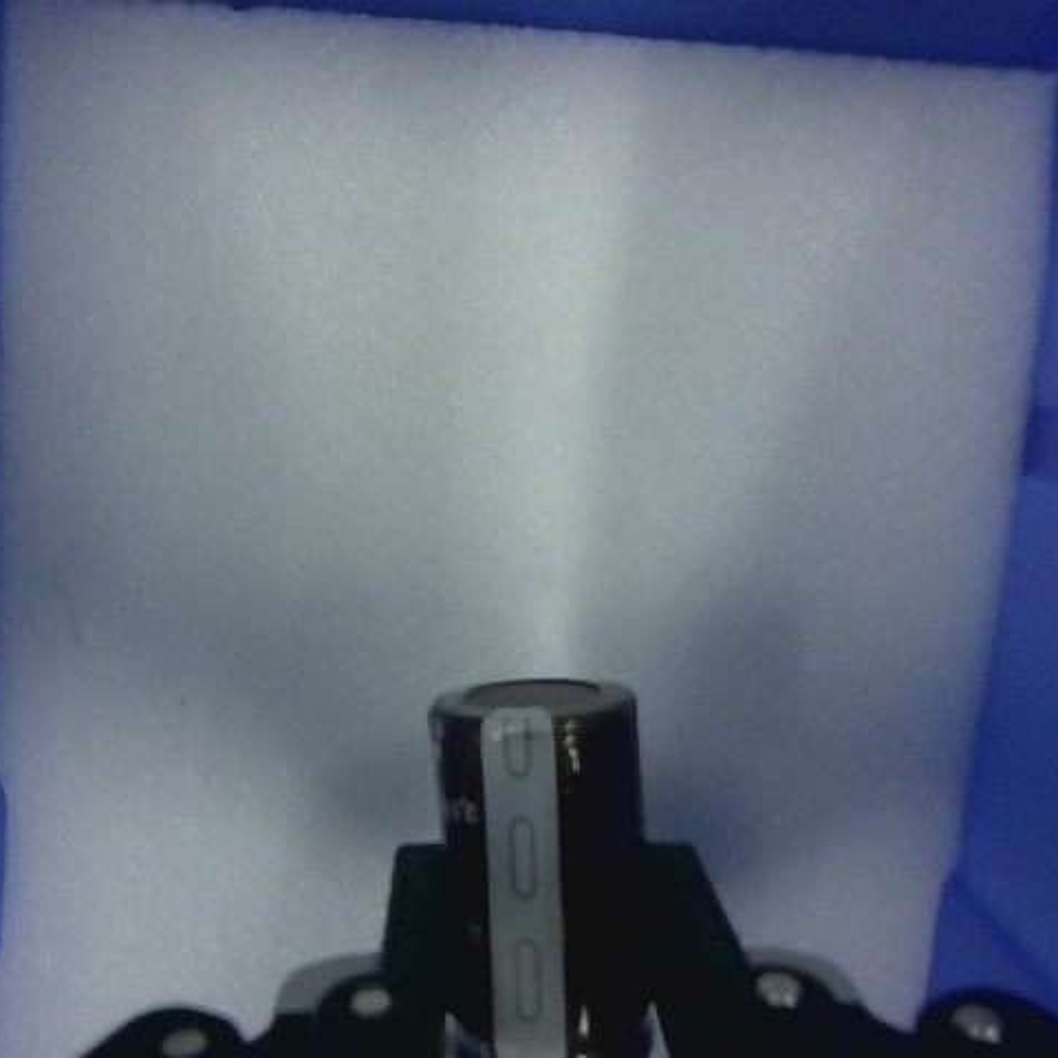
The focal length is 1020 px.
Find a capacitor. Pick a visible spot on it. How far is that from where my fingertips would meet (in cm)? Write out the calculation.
Where the fingertips would meet: at (545, 905), depth: about 16.0 cm
Capacitor: at (534, 754), depth: about 13.5 cm
Forward = object depth - fingertip depth = 13.5 - 16.0 = -2.5 cm
Right of the fingertips: about -0.3 cm
Down from the fingertips: about -2.9 cm
Straight-line distance = sqrt(forward^2 + right^2 + down^2) = sqrt((-2.5)^2 + (-0.3)^2 + (-2.9)^2) = 3.8 cm
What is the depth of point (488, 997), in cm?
13.1
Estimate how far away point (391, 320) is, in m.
0.192
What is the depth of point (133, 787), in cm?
20.5
